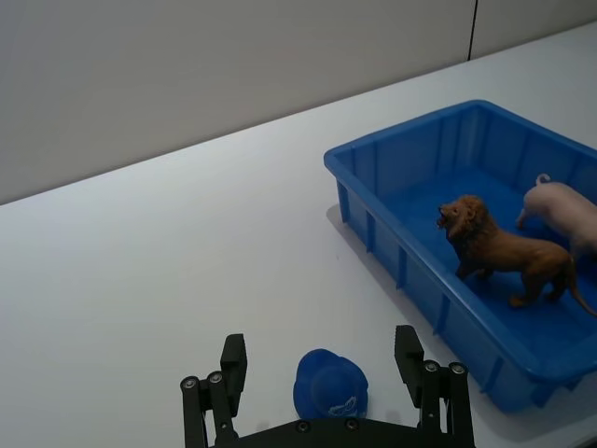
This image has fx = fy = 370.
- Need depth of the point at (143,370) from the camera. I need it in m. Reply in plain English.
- The distance between the lens and the point at (143,370) is 0.263 m.
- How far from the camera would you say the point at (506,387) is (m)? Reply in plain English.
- The point at (506,387) sits 0.198 m from the camera.
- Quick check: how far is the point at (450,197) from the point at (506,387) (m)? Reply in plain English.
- Taking depth into account, the point at (450,197) and the point at (506,387) are 0.195 m apart.
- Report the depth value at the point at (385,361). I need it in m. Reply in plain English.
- The distance from the camera to the point at (385,361) comes out to 0.248 m.
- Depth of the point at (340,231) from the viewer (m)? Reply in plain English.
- The depth of the point at (340,231) is 0.348 m.
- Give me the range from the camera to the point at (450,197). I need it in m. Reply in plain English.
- In this image, the depth of the point at (450,197) is roughly 0.354 m.
